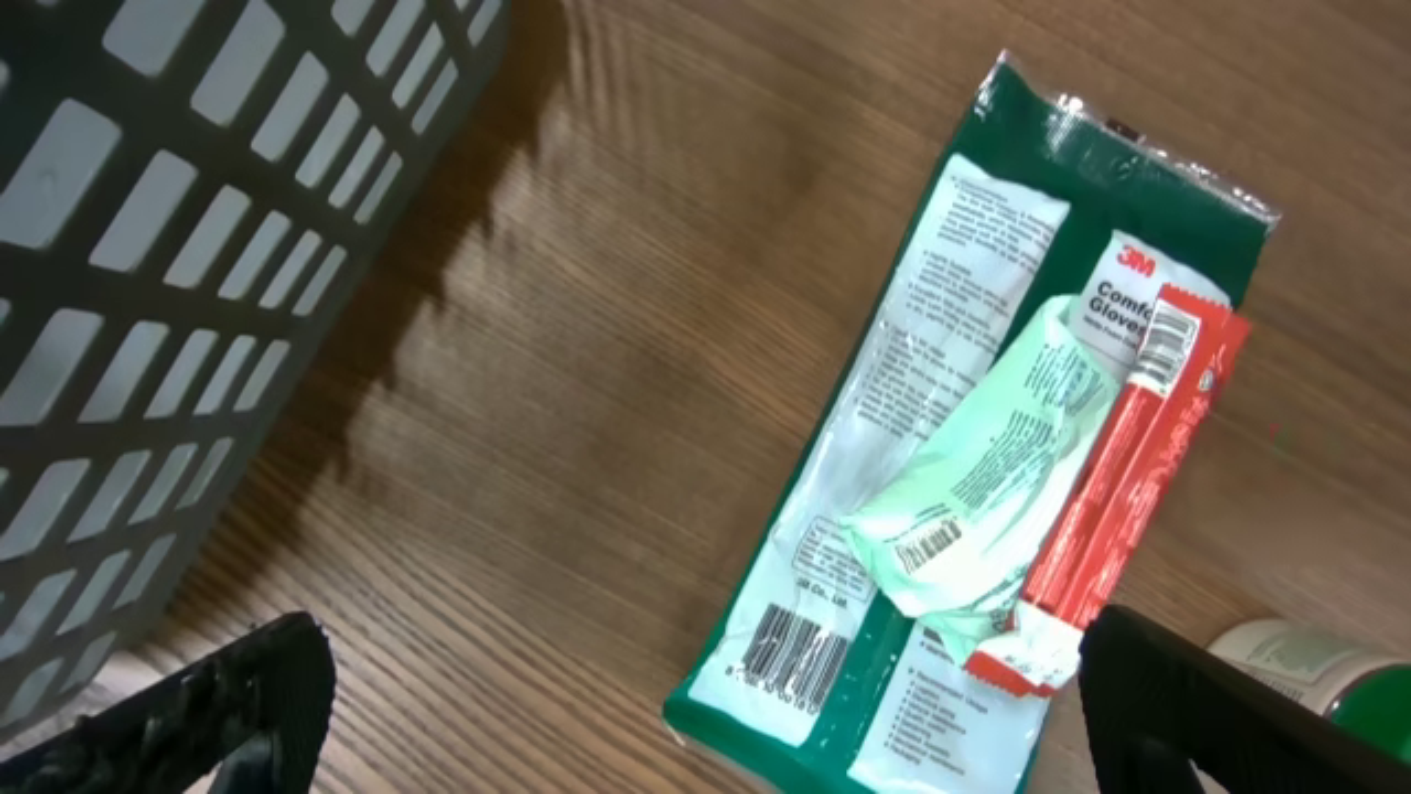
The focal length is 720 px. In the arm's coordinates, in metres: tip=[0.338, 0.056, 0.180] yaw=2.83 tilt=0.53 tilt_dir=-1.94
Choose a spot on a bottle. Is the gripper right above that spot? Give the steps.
Bottle: at (1345, 680)
Going straight down, the gripper lands at: (689, 519)
Error right in the picture ~ 0.218 m
Error up in the picture ~ -0.046 m
Picture right, in the arm's axes = (cos(yaw), sin(yaw)) = (cos(2.83), sin(2.83)) = (-0.952, 0.307)
Picture up, in the arm's axes = (-sin(yaw), cos(yaw)) = (-0.307, -0.952)
Move = error right * picture right + error up * picture up = 0.218 * (-0.952, 0.307) + (-0.046) * (-0.307, -0.952) = (-0.193, 0.111) m
New position = tip + move = (0.338, 0.056) + (-0.193, 0.111) = (0.145, 0.167) m
Distance to move = sqrt((-0.193)**2 + 0.111**2) = 0.223 m
Lined up (within 0.02 m)? 0.223 >= 0.02, so no
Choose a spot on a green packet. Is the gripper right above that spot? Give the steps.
Green packet: at (825, 695)
Going straight down, the gripper lands at: (689, 519)
Error right in the picture ~ 0.052 m
Error up in the picture ~ -0.064 m
Picture right, in the arm's axes = (cos(yaw), sin(yaw)) = (cos(2.83), sin(2.83)) = (-0.952, 0.307)
Picture up, in the arm's axes = (-sin(yaw), cos(yaw)) = (-0.307, -0.952)
Move = error right * picture right + error up * picture up = 0.052 * (-0.952, 0.307) + (-0.064) * (-0.307, -0.952) = (-0.030, 0.077) m
New position = tip + move = (0.338, 0.056) + (-0.030, 0.077) = (0.308, 0.133) m
Distance to move = sqrt((-0.030)**2 + 0.077**2) = 0.083 m
Lined up (within 0.02 m)? 0.083 >= 0.02, so no
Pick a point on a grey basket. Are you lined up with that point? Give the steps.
Grey basket: at (228, 129)
Going straight down, the gripper lands at: (689, 519)
Error right in the picture ~ -0.112 m
Error up in the picture ~ 0.102 m
Picture right, in the arm's axes = (cos(yaw), sin(yaw)) = (cos(2.83), sin(2.83)) = (-0.952, 0.307)
Picture up, in the arm's axes = (-sin(yaw), cos(yaw)) = (-0.307, -0.952)
Move = error right * picture right + error up * picture up = -0.112 * (-0.952, 0.307) + 0.102 * (-0.307, -0.952) = (0.075, -0.131) m
New position = tip + move = (0.338, 0.056) + (0.075, -0.131) = (0.413, -0.075) m
Distance to move = sqrt(0.075**2 + (-0.131)**2) = 0.151 m
Lined up (within 0.02 m)? 0.151 >= 0.02, so no
